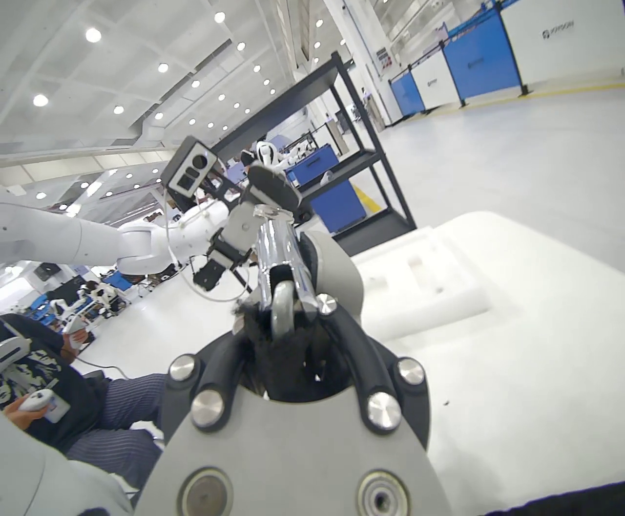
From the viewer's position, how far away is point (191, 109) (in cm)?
587.5

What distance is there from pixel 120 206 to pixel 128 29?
3.92m

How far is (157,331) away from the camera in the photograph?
103.42 inches

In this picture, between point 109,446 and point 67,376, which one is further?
point 67,376

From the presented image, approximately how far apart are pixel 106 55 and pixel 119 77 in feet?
2.24

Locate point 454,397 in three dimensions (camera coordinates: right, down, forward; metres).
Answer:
(0.168, 0.165, 0.247)

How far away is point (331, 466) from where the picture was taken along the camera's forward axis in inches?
1.89

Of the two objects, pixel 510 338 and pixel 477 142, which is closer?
pixel 510 338

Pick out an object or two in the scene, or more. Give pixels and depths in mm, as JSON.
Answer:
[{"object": "lock", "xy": [272, 248], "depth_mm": 110}]

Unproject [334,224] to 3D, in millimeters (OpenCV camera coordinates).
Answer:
(264, -226, 2064)

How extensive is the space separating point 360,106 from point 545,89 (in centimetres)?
324.4

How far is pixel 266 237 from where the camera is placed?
0.12 meters

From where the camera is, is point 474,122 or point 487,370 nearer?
point 487,370

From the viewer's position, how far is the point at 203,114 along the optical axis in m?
5.96

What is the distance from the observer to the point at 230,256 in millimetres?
265

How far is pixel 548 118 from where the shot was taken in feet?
6.05

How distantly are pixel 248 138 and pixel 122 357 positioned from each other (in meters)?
2.81

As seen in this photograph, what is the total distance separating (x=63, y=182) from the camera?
4.91 metres
